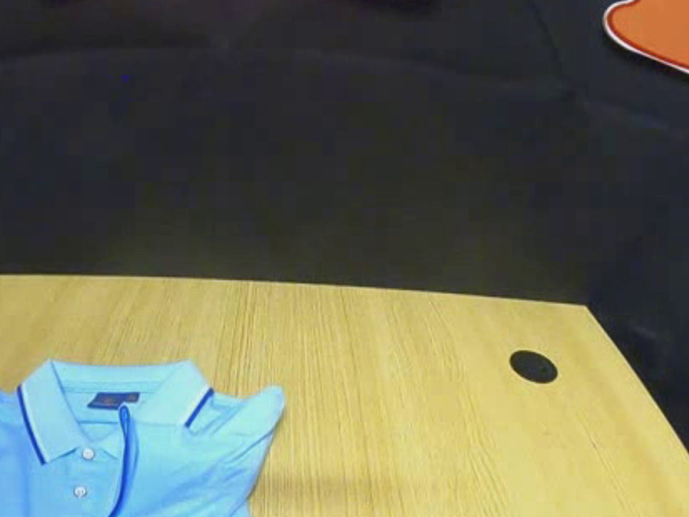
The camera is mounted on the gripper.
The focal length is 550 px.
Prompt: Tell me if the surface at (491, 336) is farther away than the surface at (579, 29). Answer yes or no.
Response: Yes

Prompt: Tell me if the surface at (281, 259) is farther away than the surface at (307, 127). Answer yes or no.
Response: Yes

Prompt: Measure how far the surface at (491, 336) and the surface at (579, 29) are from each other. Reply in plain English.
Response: The real-world distance between the surface at (491, 336) and the surface at (579, 29) is approximately 357 mm.

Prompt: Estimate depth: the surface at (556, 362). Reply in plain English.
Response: The surface at (556, 362) sits 503 mm from the camera.

